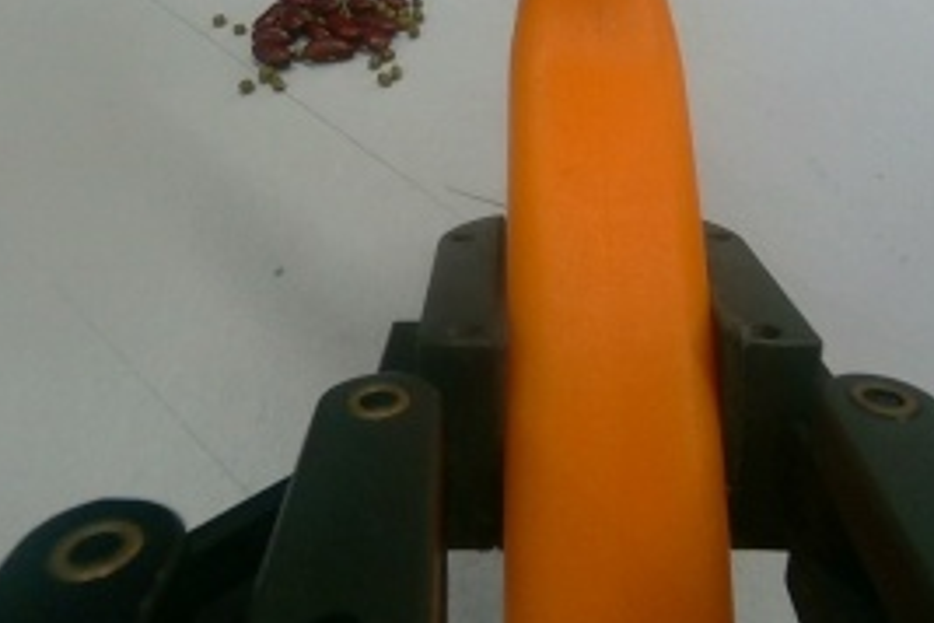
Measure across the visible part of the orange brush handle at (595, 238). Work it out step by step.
Physical span ≈ 2.3 cm
Opposite edges: (509, 241), (702, 235)
Apparent span = sqrt((702 - 509)^2 + (241 - 235)^2) = 193 px
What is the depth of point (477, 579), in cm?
16.7
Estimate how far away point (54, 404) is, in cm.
19.2
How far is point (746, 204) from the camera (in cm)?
22.8
